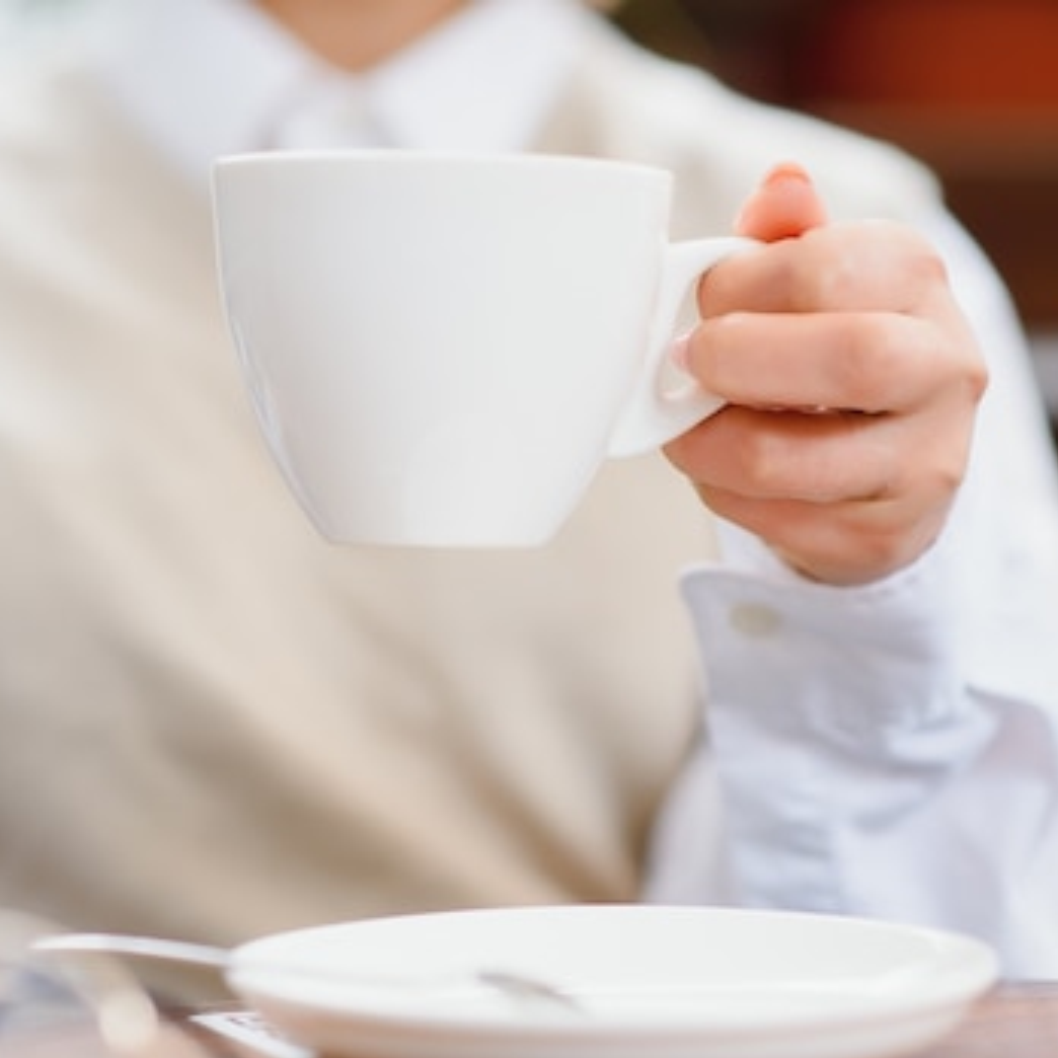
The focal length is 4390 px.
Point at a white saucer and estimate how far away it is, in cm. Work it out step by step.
Location: (618, 1010)
Endpoints: (247, 998), (989, 986)
Size in pixels = sqrt((989 - 247)**2 + (998 - 986)**2) = 742 px
Real size ~ 12.8 cm
Depth = focal length * real size / size in pixels = 4390 * 12.8 / 742 = 75.7 cm
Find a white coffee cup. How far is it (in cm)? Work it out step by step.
Location: (457, 332)
Endpoints: (226, 314), (719, 405)
Size in pixels = sqrt((719 - 226)**2 + (405 - 314)**2) = 501 px
Real size ~ 9.3 cm
Depth = focal length * real size / size in pixels = 4390 * 9.3 / 501 = 81.5 cm
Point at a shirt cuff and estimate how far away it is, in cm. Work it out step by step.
Location: (825, 646)
Endpoints: (694, 621), (959, 667)
Size in pixels = sqrt((959 - 694)**2 + (667 - 621)**2) = 269 px
Real size ~ 5.9 cm
Depth = focal length * real size / size in pixels = 4390 * 5.9 / 269 = 96.3 cm
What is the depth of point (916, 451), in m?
0.867
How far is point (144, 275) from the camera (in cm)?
128.9
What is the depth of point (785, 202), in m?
0.855
